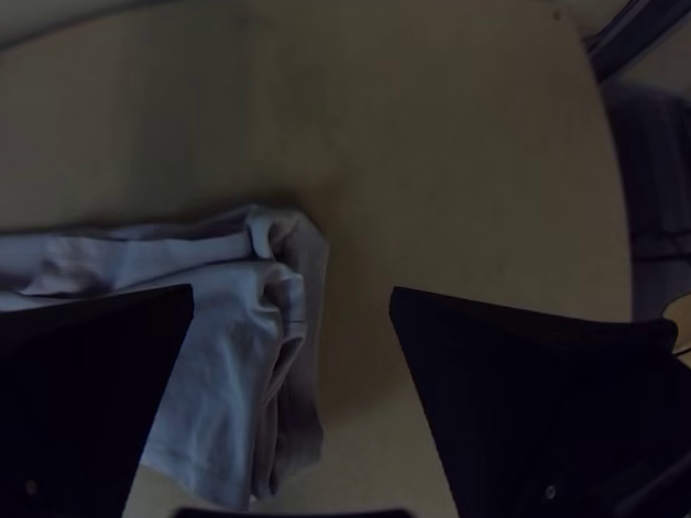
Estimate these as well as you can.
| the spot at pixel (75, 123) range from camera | 23.4 cm |
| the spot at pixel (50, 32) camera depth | 23.4 cm |
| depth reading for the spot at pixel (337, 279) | 24.7 cm |
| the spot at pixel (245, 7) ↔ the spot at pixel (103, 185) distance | 18.4 cm |
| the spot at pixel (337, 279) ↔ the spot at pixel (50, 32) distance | 36.2 cm |
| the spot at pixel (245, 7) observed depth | 24.8 cm |
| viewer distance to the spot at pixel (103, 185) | 23.5 cm |
